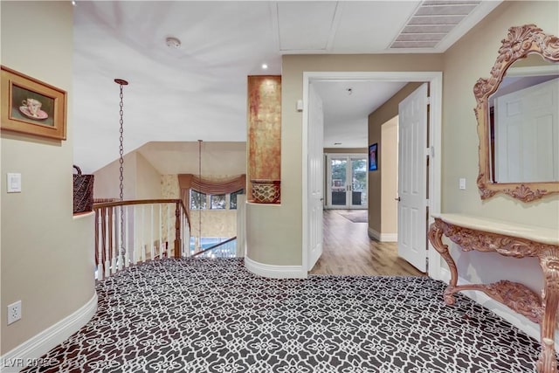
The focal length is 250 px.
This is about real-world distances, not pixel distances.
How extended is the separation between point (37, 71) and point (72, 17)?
77cm

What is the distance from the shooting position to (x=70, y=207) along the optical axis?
1.87m

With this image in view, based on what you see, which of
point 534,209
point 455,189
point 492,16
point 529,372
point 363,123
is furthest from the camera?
point 363,123

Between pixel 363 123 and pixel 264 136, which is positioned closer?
pixel 264 136

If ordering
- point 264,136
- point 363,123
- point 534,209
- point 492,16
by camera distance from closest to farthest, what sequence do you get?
1. point 534,209
2. point 492,16
3. point 264,136
4. point 363,123

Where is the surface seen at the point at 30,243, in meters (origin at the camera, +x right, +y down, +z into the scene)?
(-1.61, 0.37, 1.59)

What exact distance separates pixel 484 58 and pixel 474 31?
330 millimetres

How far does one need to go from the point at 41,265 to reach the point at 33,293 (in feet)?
0.57

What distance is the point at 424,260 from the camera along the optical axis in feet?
9.84

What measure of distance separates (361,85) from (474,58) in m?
1.49

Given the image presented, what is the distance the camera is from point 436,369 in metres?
1.48

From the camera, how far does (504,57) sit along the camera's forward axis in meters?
1.98

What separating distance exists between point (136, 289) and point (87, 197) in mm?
1065

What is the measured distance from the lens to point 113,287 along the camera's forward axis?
8.43ft

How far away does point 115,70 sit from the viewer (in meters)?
3.19

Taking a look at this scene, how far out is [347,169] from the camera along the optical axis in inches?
413

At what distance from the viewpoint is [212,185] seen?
8.64 metres

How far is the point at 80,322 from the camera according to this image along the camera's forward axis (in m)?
1.88

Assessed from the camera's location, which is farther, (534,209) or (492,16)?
(492,16)

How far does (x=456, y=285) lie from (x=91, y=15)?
13.4 feet

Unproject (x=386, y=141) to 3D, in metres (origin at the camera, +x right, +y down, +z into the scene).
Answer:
(2.11, -0.89, 4.85)

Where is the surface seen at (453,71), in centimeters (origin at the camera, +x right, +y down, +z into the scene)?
(186, -123, 262)

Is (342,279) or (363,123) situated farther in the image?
(363,123)
